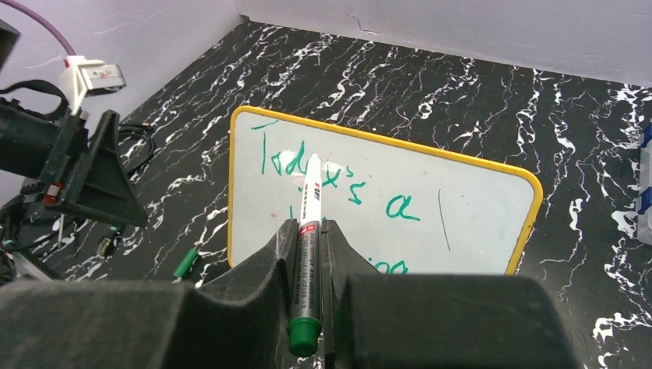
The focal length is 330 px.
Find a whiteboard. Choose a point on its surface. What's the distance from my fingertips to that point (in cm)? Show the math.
Where the fingertips would meet: at (308, 227), depth ≈ 14.9 cm
Whiteboard: at (433, 207), depth ≈ 28.1 cm
Ahead = object depth − fingertip depth = 28.1 − 14.9 = 13.2 cm
Right of the fingertips ≈ 9.8 cm
Down from the fingertips ≈ -0.1 cm
Distance = √(ahead² + right² + down²) = √(13.2² + 9.8² + (-0.1)²) = 16.4 cm
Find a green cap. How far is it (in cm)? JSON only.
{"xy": [304, 327], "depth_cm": 9.3}
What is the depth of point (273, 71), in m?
0.722
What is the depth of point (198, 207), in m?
0.522
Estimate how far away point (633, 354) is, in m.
0.329
